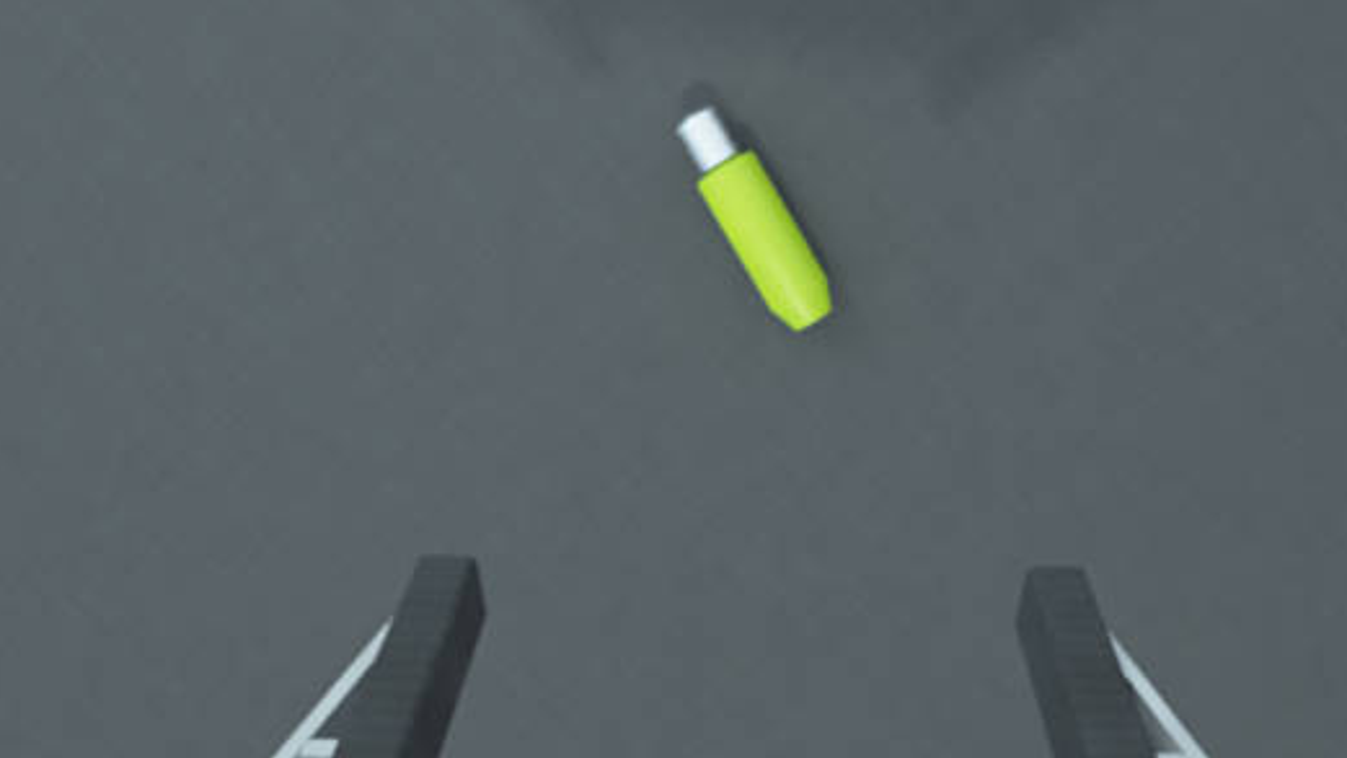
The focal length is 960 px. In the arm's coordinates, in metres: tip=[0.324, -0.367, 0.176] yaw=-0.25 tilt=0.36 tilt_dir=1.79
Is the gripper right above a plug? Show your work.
Plug: pixel (756, 221)
Going straight down, the gripper lands at: (837, 380)
Gap right in the image ≈ -0.018 m
Gap up in the image ≈ 0.039 m
Image right, in the arm's axes = (cos(yaw), sin(yaw)) = (cos(-0.25), sin(-0.25)) = (0.969, -0.247)
Image up, in the arm's axes = (-sin(yaw), cos(yaw)) = (0.247, 0.969)
Move = gap right · image right + gap up · image up = -0.018 · (0.969, -0.247) + 0.039 · (0.247, 0.969) = (-0.008, 0.042) m
New position = tip + move = (0.324, -0.367) + (-0.008, 0.042) = (0.316, -0.325) m
Length of the move = √((-0.008)² + 0.042²) = 0.043 m
Lined up (within 0.02 m)? 0.043 ≥ 0.02, so no
